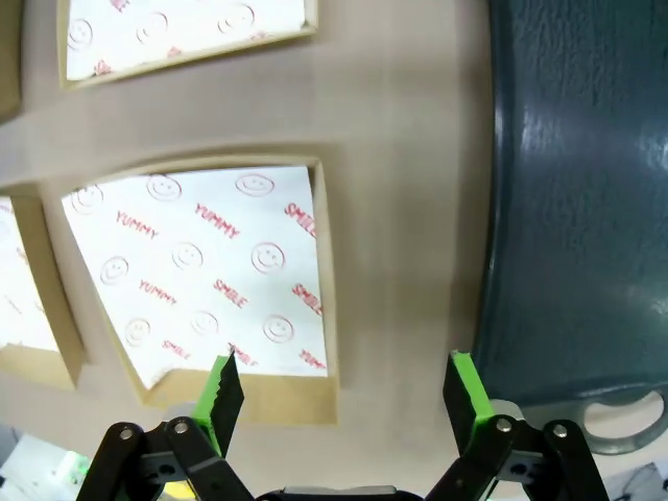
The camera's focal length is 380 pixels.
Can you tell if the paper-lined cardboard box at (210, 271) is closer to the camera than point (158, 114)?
no
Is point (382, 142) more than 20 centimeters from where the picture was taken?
no
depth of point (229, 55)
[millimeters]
154 millimeters
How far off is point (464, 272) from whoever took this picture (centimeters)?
18.5 centimeters
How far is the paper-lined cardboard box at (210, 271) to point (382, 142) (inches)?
4.4 inches
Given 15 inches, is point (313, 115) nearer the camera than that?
yes
